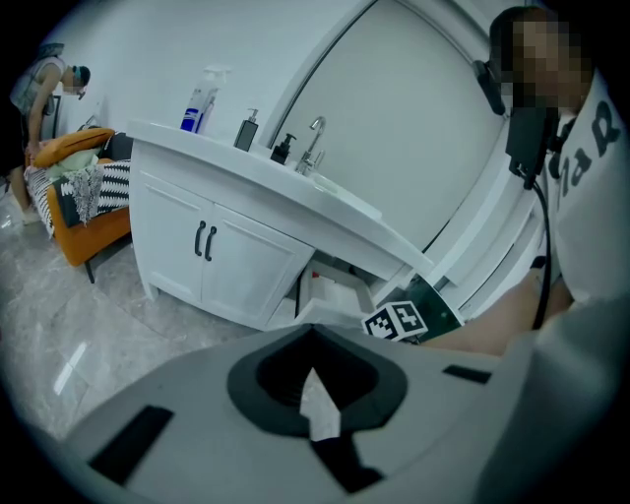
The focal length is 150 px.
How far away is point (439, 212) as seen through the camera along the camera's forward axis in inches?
40.70

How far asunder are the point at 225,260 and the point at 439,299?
967 mm

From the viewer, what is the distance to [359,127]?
2.391ft

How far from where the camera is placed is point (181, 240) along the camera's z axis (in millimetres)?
371

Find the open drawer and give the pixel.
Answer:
(335, 295)

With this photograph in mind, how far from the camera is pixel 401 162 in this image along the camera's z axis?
2.757 ft

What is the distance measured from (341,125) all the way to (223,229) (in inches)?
35.12

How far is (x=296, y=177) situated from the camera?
0.27 metres

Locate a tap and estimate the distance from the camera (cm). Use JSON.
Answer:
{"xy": [315, 138], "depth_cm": 56.6}

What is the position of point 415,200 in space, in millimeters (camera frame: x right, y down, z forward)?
(799, -411, 986)

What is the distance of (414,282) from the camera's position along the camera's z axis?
86.7 centimetres

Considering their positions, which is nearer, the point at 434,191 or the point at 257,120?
the point at 257,120

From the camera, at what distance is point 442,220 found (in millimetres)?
1077

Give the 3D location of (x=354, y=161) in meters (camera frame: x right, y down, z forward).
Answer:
(0.267, -0.585, 0.846)

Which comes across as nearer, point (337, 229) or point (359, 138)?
point (337, 229)

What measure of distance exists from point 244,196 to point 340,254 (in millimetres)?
291

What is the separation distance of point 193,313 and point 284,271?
0.60 metres

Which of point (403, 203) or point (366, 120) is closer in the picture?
point (366, 120)

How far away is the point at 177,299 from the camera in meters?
0.59
